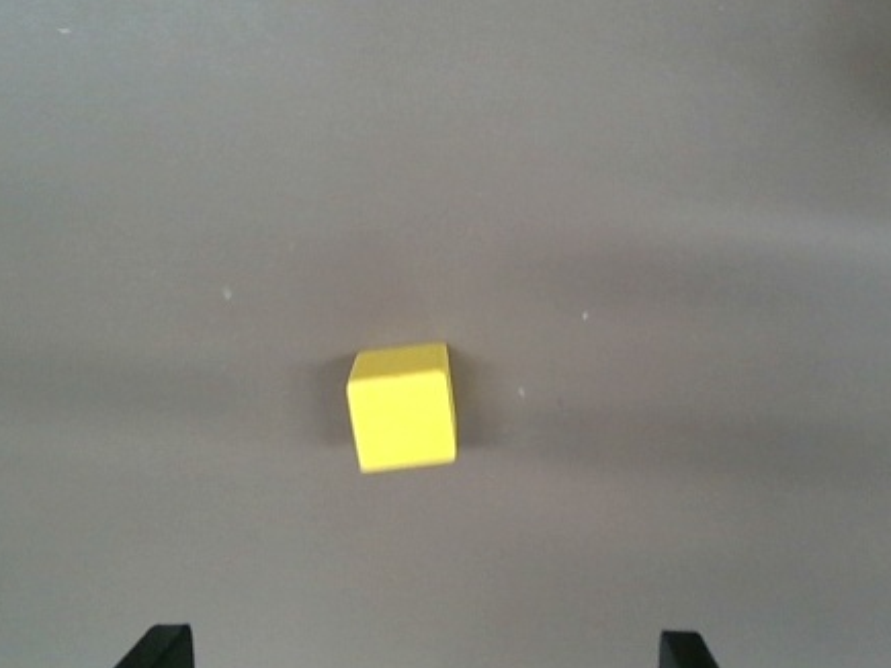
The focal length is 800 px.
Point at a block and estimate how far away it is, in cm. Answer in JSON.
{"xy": [402, 408], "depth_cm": 39.5}
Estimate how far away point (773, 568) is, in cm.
49.1
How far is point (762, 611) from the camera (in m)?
0.502
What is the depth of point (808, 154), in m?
0.406
